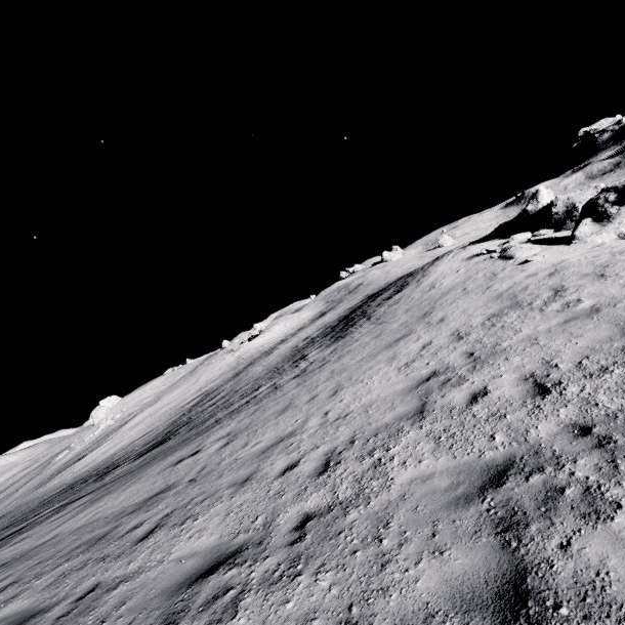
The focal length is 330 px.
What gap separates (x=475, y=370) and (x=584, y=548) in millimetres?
4906

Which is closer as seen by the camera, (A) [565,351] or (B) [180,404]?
(A) [565,351]

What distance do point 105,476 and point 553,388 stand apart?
21271mm

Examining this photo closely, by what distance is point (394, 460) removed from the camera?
5545mm

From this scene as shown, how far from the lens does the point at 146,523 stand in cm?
762

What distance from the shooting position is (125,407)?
49.5m

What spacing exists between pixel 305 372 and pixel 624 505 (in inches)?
511

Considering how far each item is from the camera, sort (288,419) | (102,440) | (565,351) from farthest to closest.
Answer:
(102,440) > (288,419) > (565,351)

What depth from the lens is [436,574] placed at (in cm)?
316

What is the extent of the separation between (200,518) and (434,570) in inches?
198

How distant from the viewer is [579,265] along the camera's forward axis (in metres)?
10.7

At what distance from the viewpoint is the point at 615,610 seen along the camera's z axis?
2.30m

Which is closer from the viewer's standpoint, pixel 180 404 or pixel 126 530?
pixel 126 530

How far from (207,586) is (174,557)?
1599 mm

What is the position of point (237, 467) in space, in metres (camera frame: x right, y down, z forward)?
(-1.94, 4.00, 8.41)

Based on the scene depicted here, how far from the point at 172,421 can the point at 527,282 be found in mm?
26474

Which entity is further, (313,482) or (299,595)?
(313,482)

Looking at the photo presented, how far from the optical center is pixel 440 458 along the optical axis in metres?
5.11

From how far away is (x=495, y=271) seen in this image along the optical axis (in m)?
14.8

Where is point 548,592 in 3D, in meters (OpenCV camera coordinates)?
(1.85, 2.20, 2.59)

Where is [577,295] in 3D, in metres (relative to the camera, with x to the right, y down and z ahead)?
(7.04, -0.44, 8.79)

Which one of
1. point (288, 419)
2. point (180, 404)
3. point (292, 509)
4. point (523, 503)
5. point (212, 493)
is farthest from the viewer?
point (180, 404)

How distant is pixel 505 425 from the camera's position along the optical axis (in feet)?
17.0
